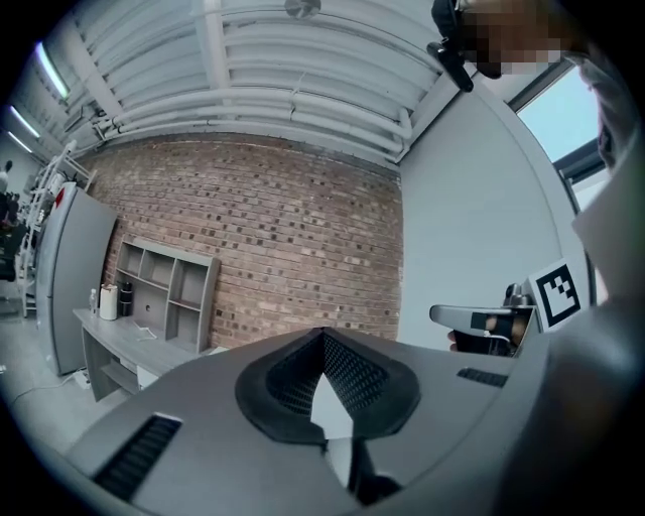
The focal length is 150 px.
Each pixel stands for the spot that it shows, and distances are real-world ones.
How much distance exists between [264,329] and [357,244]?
87.5 centimetres

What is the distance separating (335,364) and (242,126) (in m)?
1.760

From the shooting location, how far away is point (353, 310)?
1.025 m

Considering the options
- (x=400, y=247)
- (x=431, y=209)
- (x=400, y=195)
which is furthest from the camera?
(x=400, y=195)

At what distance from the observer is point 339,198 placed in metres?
1.170

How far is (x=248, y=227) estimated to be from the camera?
3.231ft

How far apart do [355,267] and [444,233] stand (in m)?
0.677

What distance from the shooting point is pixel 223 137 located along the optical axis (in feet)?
3.499

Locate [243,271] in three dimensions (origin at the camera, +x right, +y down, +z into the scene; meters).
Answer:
(-0.507, 0.099, 0.927)

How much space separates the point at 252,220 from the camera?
0.998 m

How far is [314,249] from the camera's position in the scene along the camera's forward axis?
105.1 centimetres

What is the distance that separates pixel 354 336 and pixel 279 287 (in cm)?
92.4

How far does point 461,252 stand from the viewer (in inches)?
28.97

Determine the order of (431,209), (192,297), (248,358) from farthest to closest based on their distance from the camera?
1. (431,209)
2. (192,297)
3. (248,358)

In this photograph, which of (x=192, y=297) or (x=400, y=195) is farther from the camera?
(x=400, y=195)

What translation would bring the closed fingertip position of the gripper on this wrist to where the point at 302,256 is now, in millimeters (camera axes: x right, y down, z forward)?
(-133, -53, 915)

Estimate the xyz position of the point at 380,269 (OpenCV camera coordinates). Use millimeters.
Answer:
(455, 102, 1125)

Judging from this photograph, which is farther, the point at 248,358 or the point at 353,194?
the point at 353,194

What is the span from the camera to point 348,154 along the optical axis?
1289 mm

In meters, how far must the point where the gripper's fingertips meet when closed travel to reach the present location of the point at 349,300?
0.977

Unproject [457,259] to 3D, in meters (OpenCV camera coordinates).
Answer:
(0.835, 0.019, 0.756)

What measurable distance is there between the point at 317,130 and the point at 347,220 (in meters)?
0.828

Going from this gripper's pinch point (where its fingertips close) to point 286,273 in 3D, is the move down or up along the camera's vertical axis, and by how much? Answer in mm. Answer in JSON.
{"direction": "down", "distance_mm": 60}

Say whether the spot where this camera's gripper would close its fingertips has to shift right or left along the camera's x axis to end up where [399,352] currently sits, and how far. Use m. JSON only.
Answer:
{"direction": "right", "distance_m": 0.029}

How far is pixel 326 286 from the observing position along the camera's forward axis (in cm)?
101.9

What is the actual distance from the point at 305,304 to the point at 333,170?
110.4 cm

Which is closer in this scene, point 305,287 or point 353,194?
point 305,287
